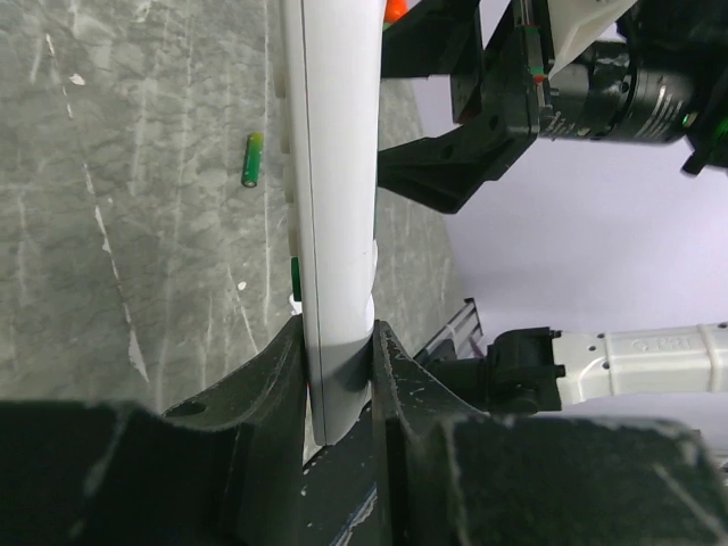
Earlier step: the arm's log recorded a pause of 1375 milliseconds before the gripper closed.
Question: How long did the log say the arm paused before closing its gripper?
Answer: The log recorded a pause of 1375 milliseconds.

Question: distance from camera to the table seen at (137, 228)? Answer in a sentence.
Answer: Looking through the camera, the table seen at (137, 228) is about 9.2 inches away.

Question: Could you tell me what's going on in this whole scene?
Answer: A dark gripper is holding a long white object with rounded edges above a grey, marbled surface with pale scuffs. A small green cylinder lies on that surface, and black and white robot arm parts can be seen on the right. Behind them is a plain, pale lavender-grey area.

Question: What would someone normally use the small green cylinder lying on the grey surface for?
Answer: Powering small electronic devices

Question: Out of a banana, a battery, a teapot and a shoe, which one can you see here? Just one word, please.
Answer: Battery

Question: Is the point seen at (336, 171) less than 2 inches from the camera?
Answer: no

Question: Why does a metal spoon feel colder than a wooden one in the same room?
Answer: Metal conducts heat away from your hand faster than wood does.

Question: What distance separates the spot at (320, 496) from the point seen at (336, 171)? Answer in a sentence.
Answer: A straight line from the spot at (320, 496) to the point seen at (336, 171) would be 11.6 inches long.

